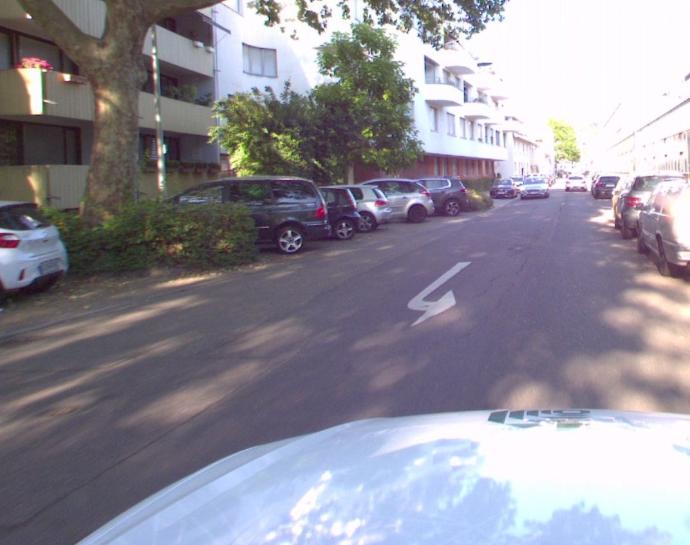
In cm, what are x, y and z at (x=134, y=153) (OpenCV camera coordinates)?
(-385, -238, 1368)

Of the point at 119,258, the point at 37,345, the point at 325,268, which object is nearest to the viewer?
the point at 37,345

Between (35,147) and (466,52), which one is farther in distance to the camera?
(466,52)

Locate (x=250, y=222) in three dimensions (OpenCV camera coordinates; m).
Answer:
(-1.72, -1.05, 13.68)

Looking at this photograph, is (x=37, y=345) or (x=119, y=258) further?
(x=119, y=258)

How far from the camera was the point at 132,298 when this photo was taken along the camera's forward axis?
34.6 feet

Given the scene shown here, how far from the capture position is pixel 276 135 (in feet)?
82.7

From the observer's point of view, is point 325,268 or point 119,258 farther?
point 119,258

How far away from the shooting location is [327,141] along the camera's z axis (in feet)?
92.2

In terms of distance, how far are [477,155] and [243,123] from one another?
2997 cm

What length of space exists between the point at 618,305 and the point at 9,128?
21.0 m

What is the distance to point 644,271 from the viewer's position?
8.56 metres

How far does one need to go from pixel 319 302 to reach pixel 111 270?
214 inches

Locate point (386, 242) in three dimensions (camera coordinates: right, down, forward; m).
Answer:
(1.13, -0.73, 16.11)

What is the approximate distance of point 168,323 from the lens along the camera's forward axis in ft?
26.9

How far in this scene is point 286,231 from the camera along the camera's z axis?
15.3 metres

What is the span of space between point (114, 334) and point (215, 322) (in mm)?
1016

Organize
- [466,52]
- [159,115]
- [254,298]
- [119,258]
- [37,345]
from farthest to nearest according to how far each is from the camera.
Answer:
[466,52]
[159,115]
[119,258]
[254,298]
[37,345]

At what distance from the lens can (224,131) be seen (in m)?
26.3

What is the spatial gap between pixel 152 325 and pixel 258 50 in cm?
3026

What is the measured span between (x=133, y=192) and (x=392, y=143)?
62.7 feet

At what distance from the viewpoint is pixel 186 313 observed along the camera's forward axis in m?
8.95

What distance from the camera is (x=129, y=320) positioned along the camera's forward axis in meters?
8.82
